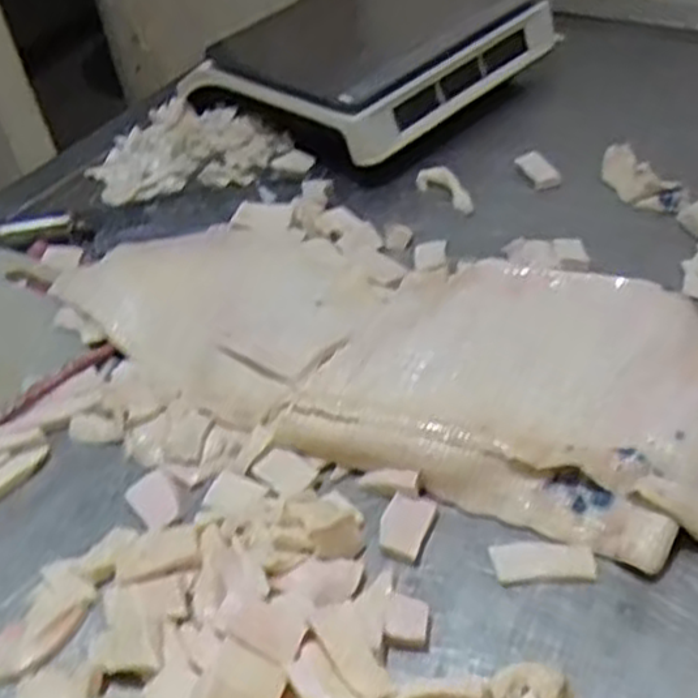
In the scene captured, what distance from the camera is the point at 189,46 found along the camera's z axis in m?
2.073

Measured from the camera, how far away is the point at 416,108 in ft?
2.989

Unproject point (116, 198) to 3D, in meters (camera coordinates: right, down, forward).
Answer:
(-0.245, -0.158, 0.962)

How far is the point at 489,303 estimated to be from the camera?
0.661m

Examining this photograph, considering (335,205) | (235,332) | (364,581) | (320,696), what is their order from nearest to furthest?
(320,696) → (364,581) → (235,332) → (335,205)

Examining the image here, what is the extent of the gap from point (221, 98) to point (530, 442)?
581 mm

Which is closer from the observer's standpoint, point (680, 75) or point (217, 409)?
point (217, 409)

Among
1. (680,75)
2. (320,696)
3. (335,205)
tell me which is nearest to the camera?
(320,696)

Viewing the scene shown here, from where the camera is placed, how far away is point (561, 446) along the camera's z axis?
60.2 cm

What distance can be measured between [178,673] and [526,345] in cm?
31.5

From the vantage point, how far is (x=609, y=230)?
0.835 metres

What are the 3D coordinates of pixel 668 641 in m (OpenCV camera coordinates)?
(0.185, 0.169, 0.525)

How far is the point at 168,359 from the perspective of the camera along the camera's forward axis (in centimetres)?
74.0

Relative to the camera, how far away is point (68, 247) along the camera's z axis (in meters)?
0.889

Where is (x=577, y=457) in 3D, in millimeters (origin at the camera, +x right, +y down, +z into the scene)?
(150, 71, 594)

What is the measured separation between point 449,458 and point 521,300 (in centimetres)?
13.1

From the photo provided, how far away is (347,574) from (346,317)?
0.687 ft

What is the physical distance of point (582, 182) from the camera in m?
0.862

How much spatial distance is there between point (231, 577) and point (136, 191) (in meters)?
0.533

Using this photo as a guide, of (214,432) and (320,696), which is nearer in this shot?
(320,696)

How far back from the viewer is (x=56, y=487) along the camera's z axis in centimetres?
67.6

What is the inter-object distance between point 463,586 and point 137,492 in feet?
0.788

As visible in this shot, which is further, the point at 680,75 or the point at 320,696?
the point at 680,75
